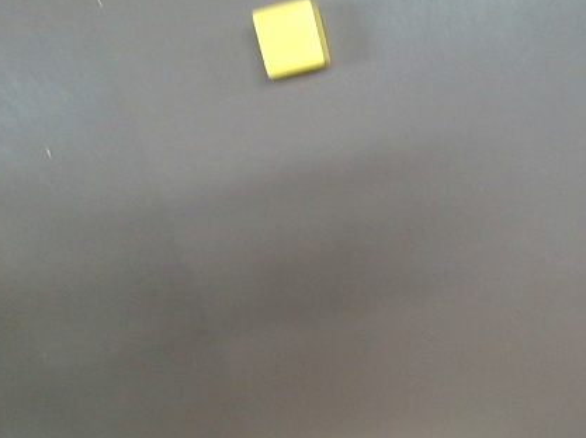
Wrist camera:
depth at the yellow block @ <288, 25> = 44 cm
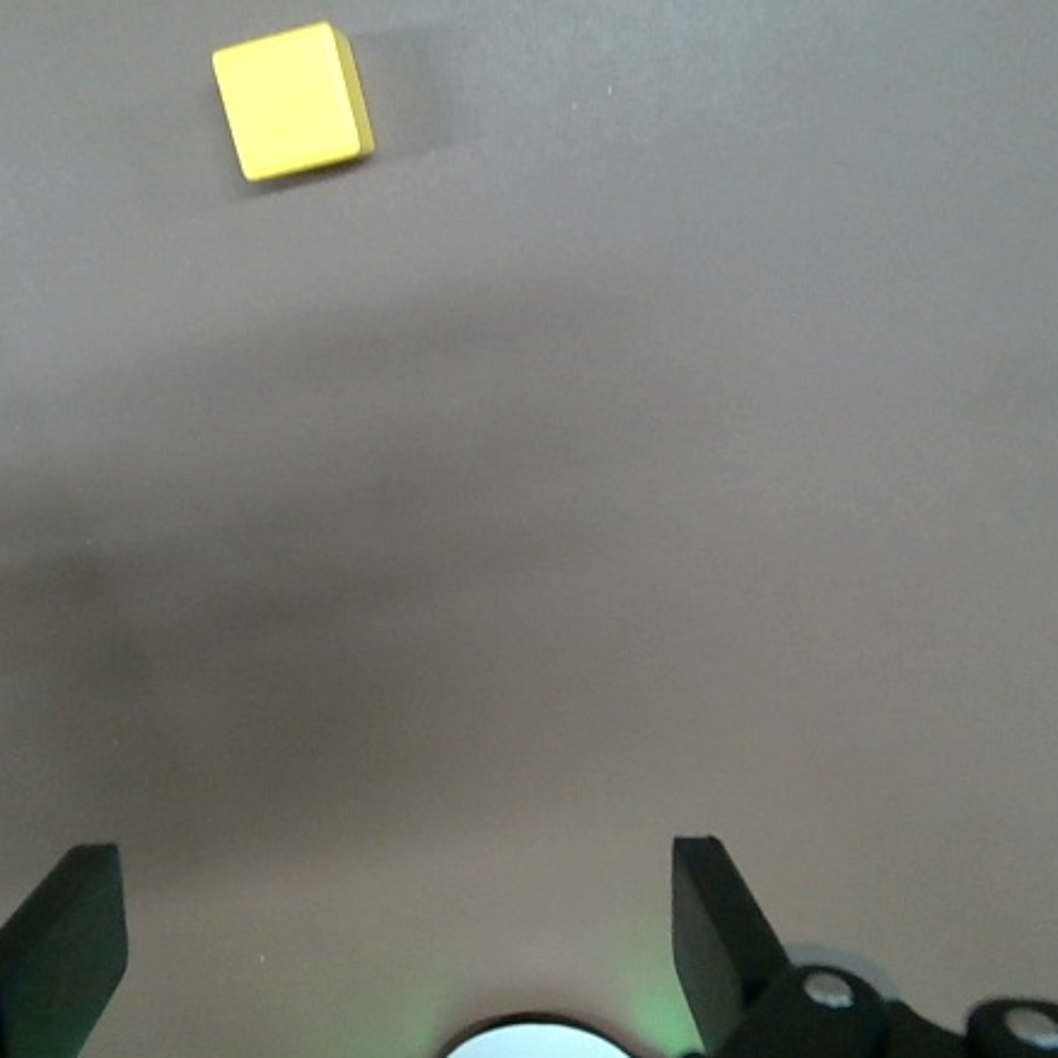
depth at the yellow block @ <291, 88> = 37 cm
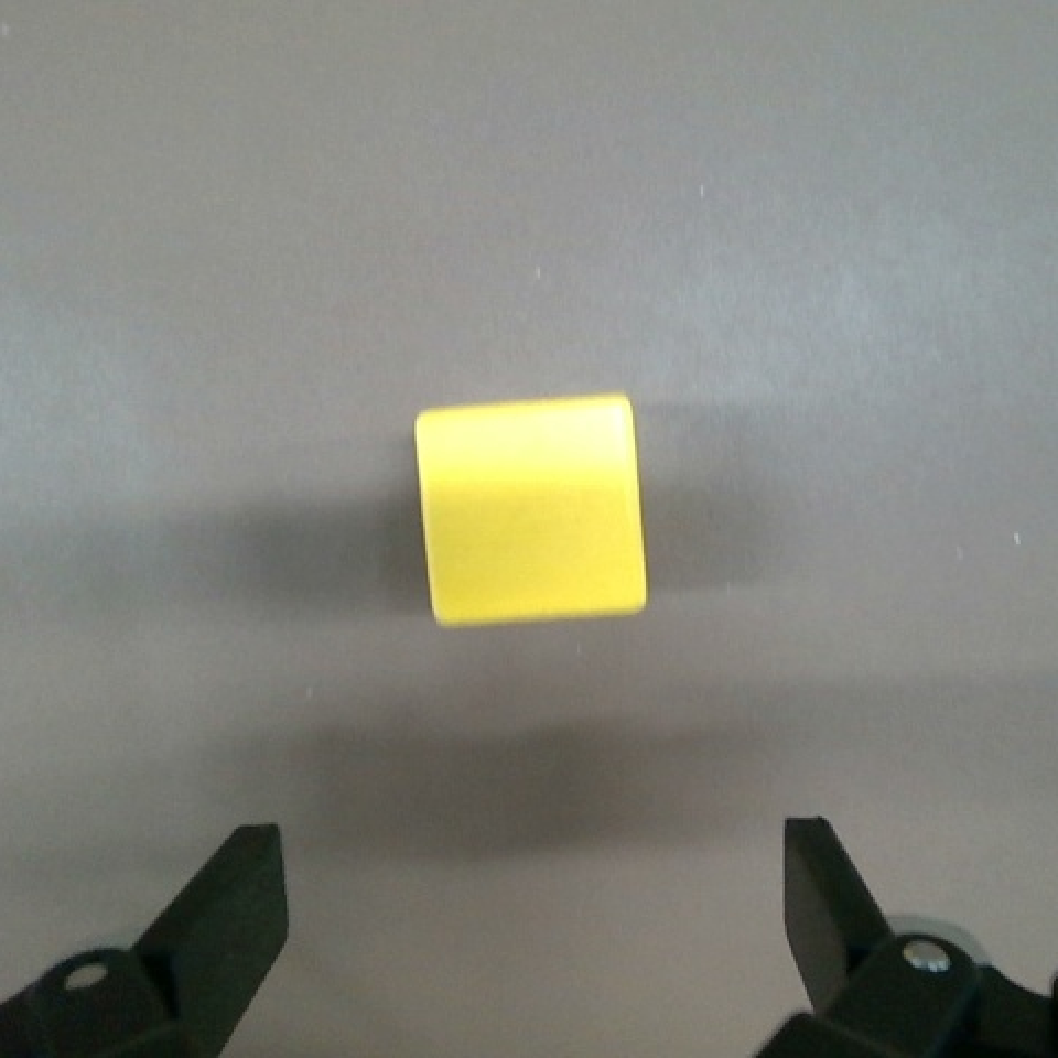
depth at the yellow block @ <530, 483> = 19 cm
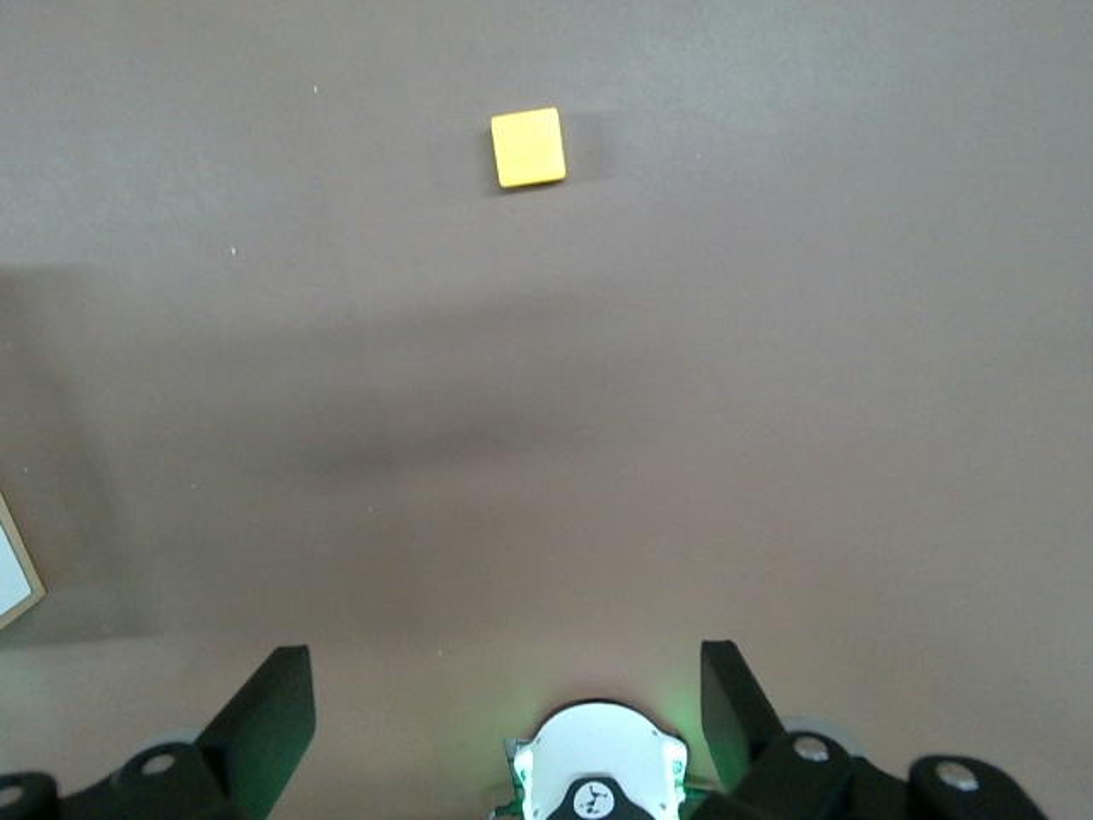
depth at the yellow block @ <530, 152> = 49 cm
